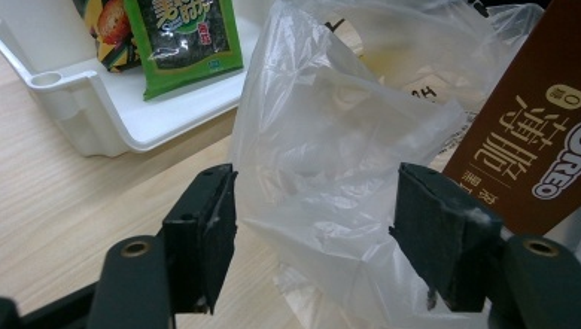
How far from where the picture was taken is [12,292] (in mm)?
184

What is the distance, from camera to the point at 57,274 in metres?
0.193

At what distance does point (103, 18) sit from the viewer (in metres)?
0.301

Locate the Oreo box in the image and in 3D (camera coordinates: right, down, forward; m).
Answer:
(534,134), at (0.102, -0.013, 0.135)

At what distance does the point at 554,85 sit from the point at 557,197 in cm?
5.1

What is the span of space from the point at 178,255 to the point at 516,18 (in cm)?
33.4

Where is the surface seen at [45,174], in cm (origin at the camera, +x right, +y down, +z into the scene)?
(-18.7, 0.8, 24.5)

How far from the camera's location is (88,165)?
25.4 cm

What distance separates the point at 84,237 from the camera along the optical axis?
21.1 centimetres

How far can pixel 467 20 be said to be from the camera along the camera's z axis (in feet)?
0.865

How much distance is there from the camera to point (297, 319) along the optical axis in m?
0.187

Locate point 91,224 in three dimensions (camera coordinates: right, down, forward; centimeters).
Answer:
(-13.5, 4.1, 21.9)

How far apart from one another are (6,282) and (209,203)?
192 mm

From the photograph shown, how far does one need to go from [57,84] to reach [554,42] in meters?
0.242

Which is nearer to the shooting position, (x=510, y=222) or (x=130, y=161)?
(x=510, y=222)

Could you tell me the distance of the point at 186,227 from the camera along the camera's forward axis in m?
0.069

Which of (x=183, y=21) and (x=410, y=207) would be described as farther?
(x=183, y=21)

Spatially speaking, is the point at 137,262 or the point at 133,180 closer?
the point at 137,262

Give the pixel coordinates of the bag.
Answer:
(325, 134)
